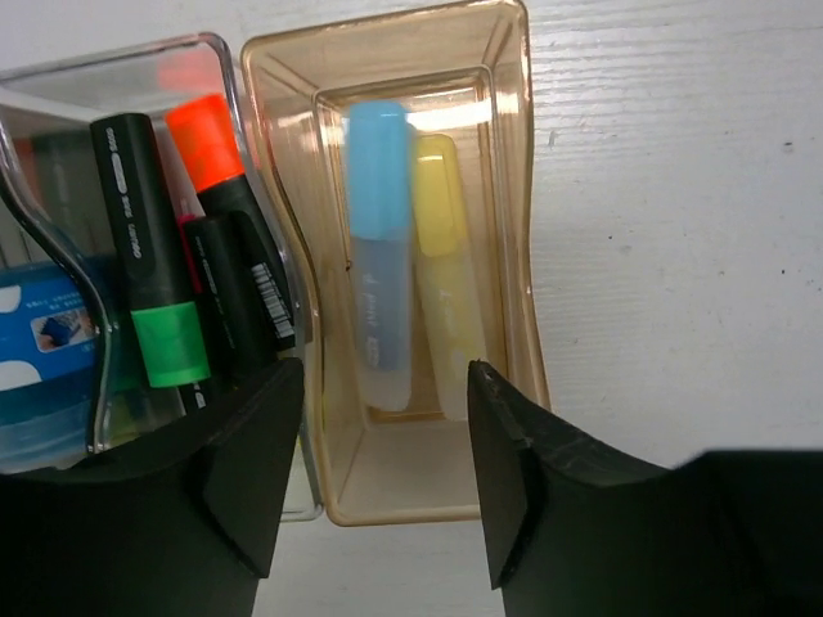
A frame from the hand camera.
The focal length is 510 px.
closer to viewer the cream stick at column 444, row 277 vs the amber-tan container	the amber-tan container
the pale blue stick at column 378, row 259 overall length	0.13 m
